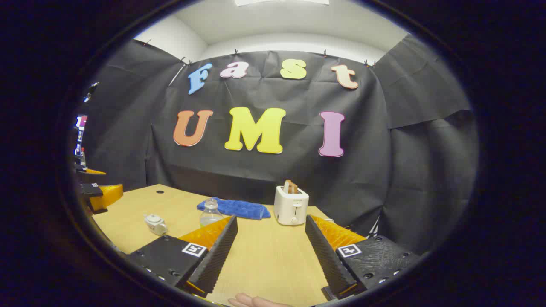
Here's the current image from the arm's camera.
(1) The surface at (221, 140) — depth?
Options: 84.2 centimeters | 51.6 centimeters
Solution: 84.2 centimeters
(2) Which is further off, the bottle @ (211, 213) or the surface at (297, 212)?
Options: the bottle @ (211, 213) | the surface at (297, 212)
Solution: the surface at (297, 212)
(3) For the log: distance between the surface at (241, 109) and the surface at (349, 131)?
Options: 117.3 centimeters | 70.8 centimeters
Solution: 70.8 centimeters
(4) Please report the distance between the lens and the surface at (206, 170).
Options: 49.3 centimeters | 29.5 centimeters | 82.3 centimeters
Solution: 82.3 centimeters
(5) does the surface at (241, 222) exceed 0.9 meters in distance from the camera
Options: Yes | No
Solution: No
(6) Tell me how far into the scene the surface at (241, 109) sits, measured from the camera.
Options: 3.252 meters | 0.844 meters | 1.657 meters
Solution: 0.844 meters
